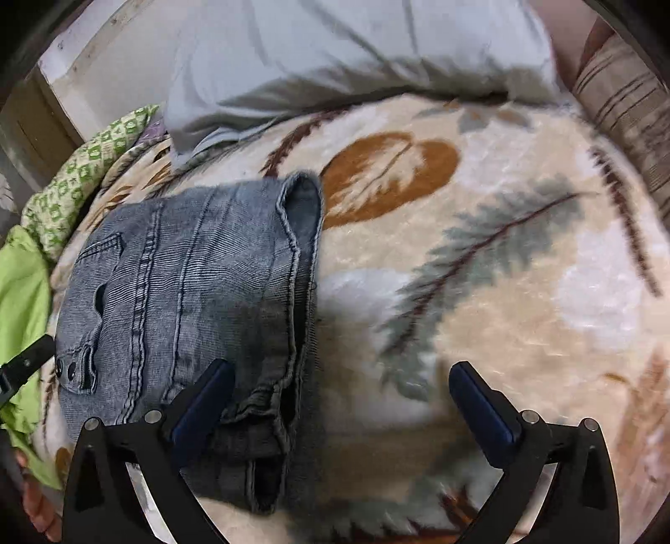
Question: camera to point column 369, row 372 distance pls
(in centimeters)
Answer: I'd say 13.1 centimeters.

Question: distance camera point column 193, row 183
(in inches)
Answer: The camera is 10.8 inches from point column 193, row 183.

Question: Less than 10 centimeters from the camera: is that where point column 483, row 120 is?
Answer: no

